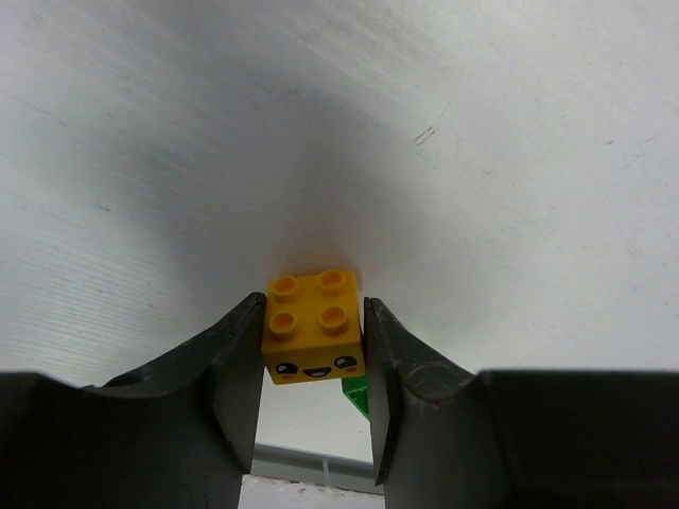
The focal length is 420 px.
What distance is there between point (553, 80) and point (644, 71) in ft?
0.082

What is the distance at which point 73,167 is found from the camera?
0.391 feet

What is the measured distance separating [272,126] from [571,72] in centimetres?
8.2

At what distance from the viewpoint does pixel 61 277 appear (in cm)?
14.8

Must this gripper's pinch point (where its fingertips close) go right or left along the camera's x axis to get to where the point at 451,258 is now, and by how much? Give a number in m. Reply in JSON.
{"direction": "right", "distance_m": 0.050}

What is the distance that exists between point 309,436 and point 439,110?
207 mm

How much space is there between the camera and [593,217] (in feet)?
0.480

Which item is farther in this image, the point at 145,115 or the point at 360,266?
the point at 360,266

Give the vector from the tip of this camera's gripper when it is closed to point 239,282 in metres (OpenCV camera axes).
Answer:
(-0.029, -0.008, 0.007)

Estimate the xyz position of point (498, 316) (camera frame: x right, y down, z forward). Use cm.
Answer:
(7.3, 2.5, 18.2)

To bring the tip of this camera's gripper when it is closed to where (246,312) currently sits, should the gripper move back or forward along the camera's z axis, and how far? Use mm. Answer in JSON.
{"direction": "back", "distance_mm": 26}

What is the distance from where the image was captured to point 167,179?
124mm

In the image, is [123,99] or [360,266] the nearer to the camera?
[123,99]

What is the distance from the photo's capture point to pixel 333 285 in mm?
148

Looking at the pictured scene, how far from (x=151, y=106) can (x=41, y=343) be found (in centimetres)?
12.5

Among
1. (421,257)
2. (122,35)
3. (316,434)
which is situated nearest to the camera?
(122,35)

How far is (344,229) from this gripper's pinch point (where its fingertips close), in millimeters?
29

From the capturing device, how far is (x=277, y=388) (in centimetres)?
21.1

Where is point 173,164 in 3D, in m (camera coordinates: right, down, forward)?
(-0.046, -0.027, 0.121)

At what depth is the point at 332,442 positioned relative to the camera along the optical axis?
0.853 feet

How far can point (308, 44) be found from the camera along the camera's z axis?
101 mm

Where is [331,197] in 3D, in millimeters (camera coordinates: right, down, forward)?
(0, -19, 133)

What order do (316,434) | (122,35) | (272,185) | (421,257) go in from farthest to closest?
(316,434) > (421,257) > (272,185) > (122,35)

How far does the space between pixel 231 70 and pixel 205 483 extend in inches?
3.65

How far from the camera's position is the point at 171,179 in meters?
0.124

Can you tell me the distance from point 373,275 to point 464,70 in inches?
3.04
